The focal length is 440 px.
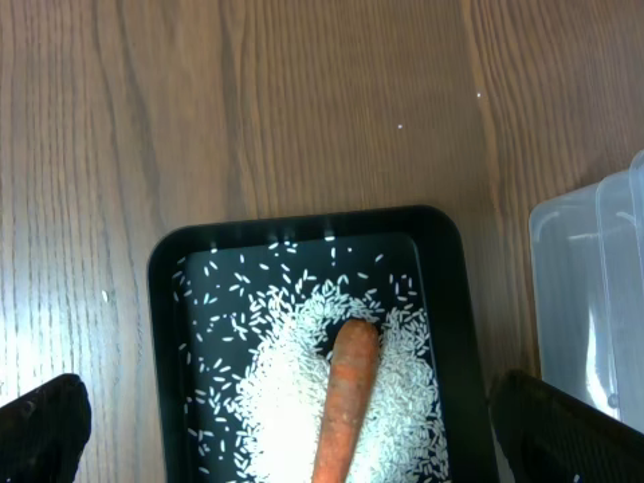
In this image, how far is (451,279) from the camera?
0.926 ft

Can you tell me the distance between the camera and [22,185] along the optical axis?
0.25 m

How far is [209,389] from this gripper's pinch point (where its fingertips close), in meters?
0.19

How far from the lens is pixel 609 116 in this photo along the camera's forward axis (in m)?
0.37

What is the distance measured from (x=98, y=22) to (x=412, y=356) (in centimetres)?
30.7

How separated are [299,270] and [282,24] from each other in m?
0.18

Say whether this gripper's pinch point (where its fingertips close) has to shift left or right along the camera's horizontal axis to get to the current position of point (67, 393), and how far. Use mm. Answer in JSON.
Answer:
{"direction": "left", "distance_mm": 44}

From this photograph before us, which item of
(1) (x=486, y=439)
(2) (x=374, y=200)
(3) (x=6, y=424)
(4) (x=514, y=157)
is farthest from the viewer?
(4) (x=514, y=157)

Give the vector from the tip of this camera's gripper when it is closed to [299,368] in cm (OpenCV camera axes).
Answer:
(-0.6, 4.7, 18.3)

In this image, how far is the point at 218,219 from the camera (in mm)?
280

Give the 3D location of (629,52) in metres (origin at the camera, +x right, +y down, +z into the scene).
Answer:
(0.260, -0.160, 0.388)

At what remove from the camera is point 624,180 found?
254 millimetres

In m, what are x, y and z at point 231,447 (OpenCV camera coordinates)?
(-0.056, 0.126, 0.262)

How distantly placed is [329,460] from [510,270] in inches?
7.35

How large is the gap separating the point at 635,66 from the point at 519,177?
158 millimetres

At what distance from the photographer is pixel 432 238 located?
0.960 ft

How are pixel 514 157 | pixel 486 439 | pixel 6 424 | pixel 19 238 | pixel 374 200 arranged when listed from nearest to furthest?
pixel 6 424, pixel 19 238, pixel 486 439, pixel 374 200, pixel 514 157

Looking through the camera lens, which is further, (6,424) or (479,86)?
(479,86)

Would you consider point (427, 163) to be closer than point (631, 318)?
No

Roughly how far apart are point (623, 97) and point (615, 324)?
0.718 feet

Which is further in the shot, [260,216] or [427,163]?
[427,163]

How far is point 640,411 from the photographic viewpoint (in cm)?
24.9

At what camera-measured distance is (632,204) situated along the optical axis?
0.25 metres

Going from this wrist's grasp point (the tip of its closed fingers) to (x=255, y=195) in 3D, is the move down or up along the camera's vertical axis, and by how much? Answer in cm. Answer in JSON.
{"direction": "up", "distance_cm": 6.5}

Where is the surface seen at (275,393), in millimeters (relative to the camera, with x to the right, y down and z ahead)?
(-30, 96, 272)

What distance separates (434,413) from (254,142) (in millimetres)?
218

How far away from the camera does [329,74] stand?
1.031ft
